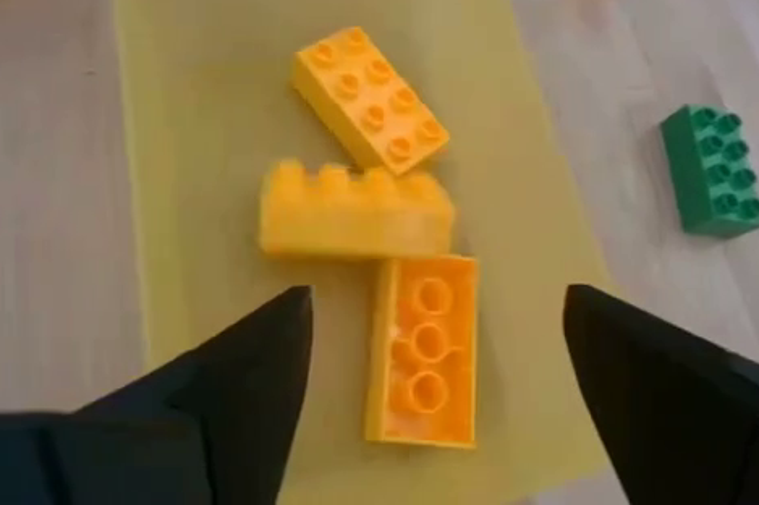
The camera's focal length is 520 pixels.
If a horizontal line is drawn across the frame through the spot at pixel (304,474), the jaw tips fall above it.
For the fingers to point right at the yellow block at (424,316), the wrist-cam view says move down.
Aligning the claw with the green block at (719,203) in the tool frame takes 143 mm to the right and 22 mm down.
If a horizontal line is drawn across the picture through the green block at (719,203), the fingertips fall below it.
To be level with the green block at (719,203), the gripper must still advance 129 mm.
